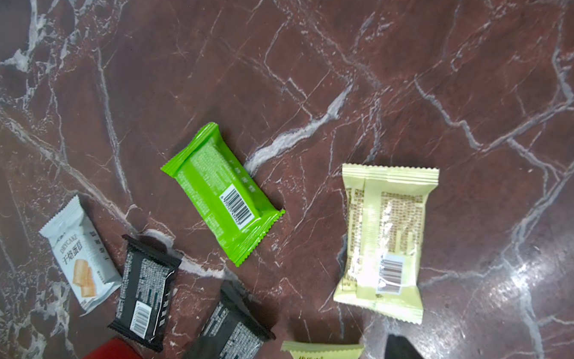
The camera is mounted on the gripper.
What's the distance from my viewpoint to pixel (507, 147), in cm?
Around 15.6 centimetres.
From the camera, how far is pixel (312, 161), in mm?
About 195 millimetres from the camera.
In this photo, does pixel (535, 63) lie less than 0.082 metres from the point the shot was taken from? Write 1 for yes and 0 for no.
0
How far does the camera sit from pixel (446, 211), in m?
Somewhere near 0.170 metres.
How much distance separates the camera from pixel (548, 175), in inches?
Estimated at 5.9 inches.
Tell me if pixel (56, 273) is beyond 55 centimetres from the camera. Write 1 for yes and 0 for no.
0
